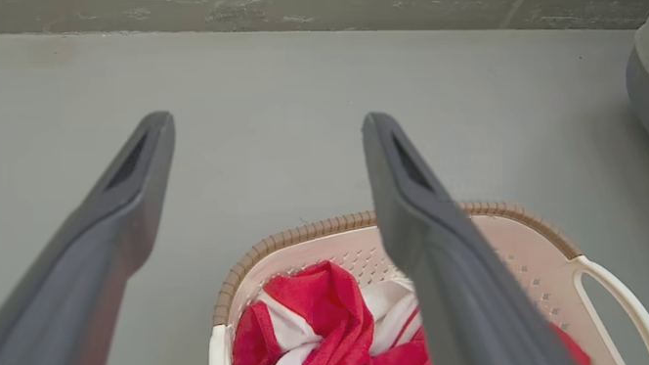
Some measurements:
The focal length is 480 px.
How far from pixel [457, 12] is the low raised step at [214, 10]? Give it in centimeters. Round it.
36 cm

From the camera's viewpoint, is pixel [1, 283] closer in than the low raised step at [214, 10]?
yes

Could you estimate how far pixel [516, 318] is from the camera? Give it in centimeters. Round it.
7 cm

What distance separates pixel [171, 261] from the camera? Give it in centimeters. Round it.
46 cm

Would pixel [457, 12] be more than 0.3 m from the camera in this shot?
yes

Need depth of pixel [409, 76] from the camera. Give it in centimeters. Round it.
66 cm

